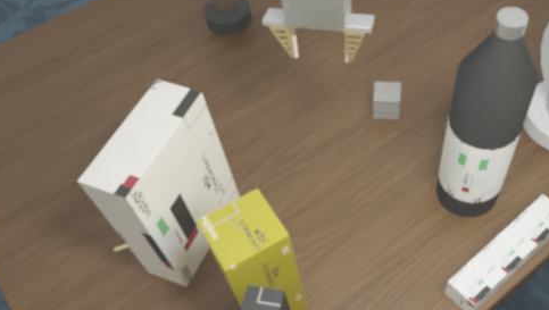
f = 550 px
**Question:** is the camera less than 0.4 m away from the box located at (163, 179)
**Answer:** No

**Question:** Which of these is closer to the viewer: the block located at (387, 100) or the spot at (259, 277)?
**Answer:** The spot at (259, 277)

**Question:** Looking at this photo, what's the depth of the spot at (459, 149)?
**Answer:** 0.655 m

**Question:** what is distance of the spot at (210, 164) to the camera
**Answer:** 0.723 m

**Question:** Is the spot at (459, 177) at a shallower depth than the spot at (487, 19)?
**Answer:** Yes

